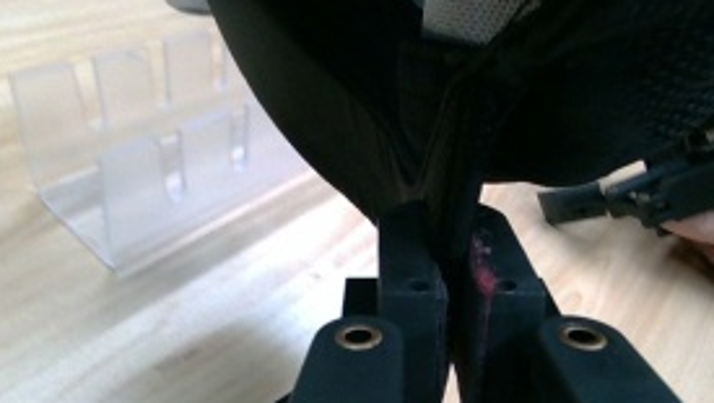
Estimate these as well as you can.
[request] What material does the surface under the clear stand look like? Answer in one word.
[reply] Wood
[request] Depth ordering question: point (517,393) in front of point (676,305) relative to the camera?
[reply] yes
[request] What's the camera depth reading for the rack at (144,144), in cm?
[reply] 24.0
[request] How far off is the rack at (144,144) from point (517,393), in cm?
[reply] 20.1
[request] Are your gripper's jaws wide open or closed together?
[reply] Your gripper's jaws are closed together, pinching dark material.
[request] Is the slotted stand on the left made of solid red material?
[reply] No, the slotted stand is clear.
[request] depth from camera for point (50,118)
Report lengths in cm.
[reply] 27.2
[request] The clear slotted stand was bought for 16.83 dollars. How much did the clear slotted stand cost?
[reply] The clear slotted stand cost 16.83 dollars.
